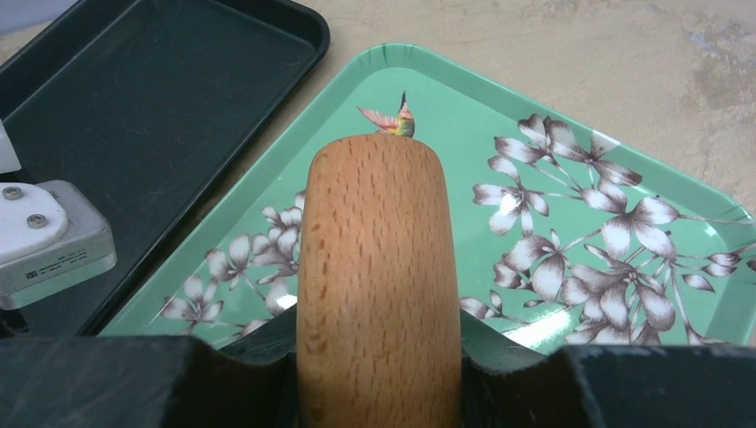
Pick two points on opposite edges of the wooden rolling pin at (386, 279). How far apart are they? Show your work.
Actual size ≈ 3.2 cm
Edges: (298, 279), (456, 279)
Apparent size = 456 - 298 = 158 px
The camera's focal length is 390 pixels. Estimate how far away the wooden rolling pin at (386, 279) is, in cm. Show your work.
Distance from the camera = focal length * actual size / apparent size = 390 * 3.2 / 158 = 7.9 cm
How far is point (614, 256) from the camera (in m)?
0.246
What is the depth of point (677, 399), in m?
0.031
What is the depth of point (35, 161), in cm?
32.0
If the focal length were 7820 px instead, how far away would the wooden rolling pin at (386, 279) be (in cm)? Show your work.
Distance from the camera = focal length * actual size / apparent size = 7820 * 3.2 / 158 = 158.4 cm
